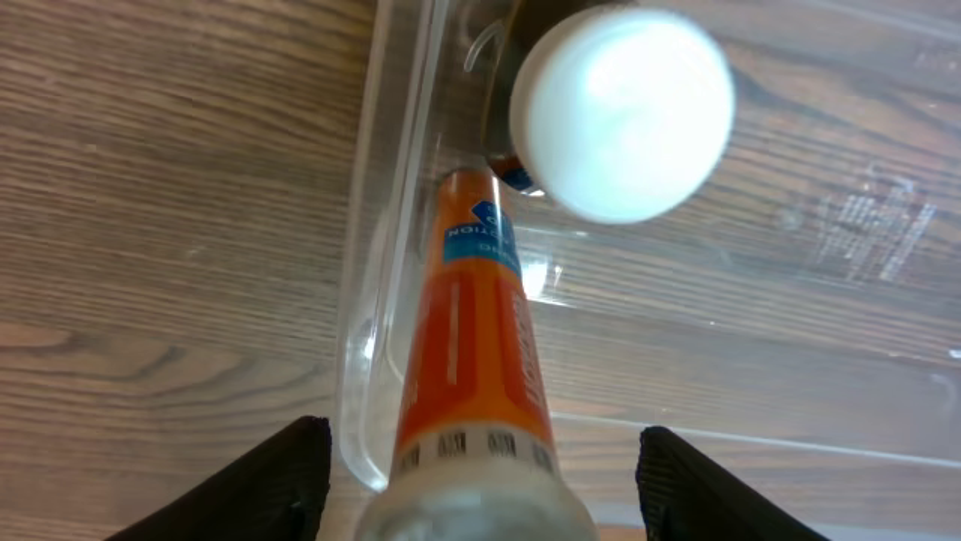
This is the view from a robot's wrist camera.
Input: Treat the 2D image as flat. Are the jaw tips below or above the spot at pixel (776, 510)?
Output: Above.
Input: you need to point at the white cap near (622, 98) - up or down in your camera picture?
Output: Up.
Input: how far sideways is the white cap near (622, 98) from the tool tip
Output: Right by 19 mm.
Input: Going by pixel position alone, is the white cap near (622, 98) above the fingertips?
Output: Yes.
